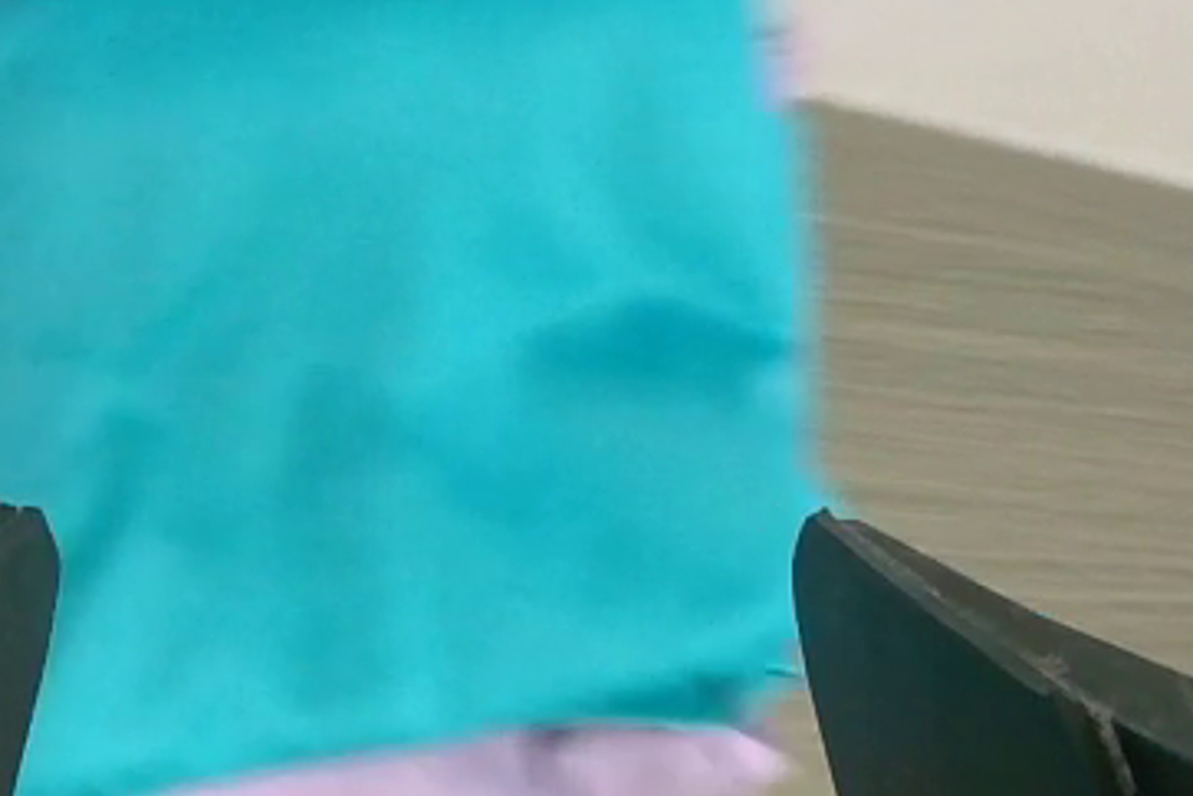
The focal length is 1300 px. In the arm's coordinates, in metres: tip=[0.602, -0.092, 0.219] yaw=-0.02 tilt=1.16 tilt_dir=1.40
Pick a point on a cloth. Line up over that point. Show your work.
Cloth: at (419, 442)
Going straight down, the gripper lands at: (219, 624)
Error right in the picture: about 0.042 m
Error up in the picture: about 0.040 m
Picture right, in the arm's axes = (cos(yaw), sin(yaw)) = (cos(-0.02), sin(-0.02)) = (1.000, -0.020)
Picture up, in the arm's axes = (-sin(yaw), cos(yaw)) = (0.020, 1.000)
Move = error right * picture right + error up * picture up = 0.042 * (1.000, -0.020) + 0.040 * (0.020, 1.000) = (0.043, 0.039) m
Target = tip + move = (0.602, -0.092) + (0.043, 0.039) = (0.645, -0.053) m
Length of the move = sqrt(0.043^2 + 0.039^2) = 0.058 m
Lined up already (within 0.02 m)? 0.058 >= 0.02, so no
